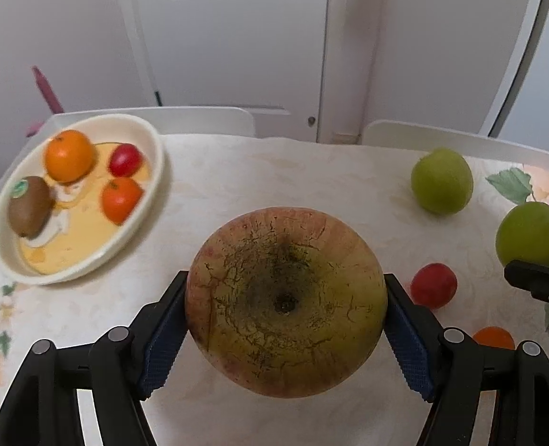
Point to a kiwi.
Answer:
(31, 207)

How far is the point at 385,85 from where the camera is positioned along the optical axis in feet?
2.604

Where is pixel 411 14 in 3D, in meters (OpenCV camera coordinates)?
(0.324, -0.488, 0.505)

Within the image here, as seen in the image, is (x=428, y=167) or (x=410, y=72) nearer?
(x=428, y=167)

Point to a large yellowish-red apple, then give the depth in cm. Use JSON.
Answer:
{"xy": [286, 301], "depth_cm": 8.8}

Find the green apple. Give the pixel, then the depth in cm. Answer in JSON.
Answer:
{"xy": [532, 235], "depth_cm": 12.4}

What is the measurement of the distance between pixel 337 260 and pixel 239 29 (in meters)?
1.109

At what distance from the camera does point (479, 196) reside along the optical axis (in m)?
0.231

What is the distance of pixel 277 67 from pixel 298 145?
937 millimetres

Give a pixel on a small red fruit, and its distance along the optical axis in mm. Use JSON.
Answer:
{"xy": [126, 160], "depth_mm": 234}

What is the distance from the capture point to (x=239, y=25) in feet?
2.953

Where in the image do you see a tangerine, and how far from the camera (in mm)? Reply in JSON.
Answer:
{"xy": [122, 199], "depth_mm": 200}

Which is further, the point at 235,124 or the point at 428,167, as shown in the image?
the point at 235,124

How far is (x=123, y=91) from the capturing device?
101.2 cm

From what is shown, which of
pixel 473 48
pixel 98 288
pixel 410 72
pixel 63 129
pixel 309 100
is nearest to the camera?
pixel 98 288

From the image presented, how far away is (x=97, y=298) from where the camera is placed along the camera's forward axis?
0.186m

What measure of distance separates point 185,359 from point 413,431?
149 millimetres

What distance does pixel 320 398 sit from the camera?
0.490 ft

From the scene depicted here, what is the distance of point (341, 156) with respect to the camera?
260 millimetres

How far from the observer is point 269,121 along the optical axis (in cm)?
127.1

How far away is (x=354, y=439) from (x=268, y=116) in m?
1.269

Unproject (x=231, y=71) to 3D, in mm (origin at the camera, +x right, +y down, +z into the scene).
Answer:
(-180, -613, 1074)

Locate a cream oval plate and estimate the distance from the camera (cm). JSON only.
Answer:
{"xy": [80, 241], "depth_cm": 20.8}
